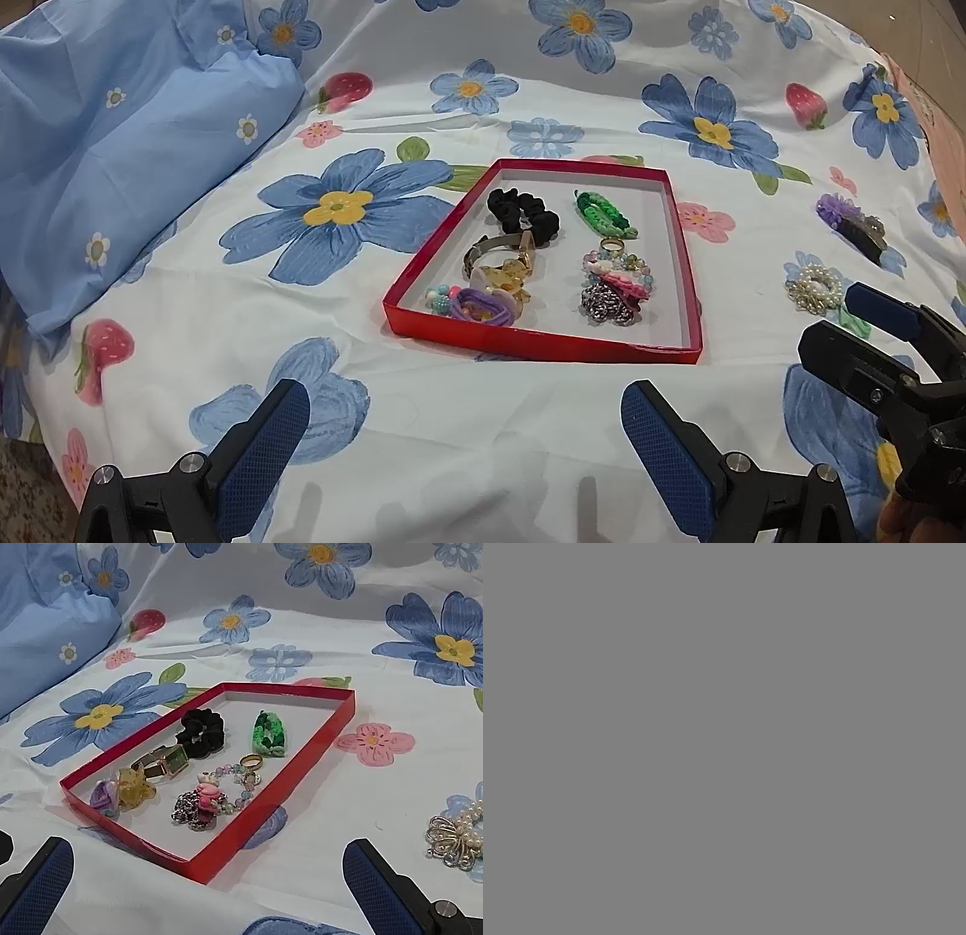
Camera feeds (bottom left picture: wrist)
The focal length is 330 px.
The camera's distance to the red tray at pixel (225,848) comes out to 8.2 inches.
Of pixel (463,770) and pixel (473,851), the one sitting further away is pixel (463,770).
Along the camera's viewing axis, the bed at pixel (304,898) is 7.0 inches out.
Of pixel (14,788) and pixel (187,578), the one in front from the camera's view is pixel (14,788).
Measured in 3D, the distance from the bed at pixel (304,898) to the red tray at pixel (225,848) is 2.5 inches.
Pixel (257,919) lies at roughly 5.5 inches from the camera.
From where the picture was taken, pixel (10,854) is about 5.2 inches away.
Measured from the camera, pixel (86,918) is 5.9 inches away.
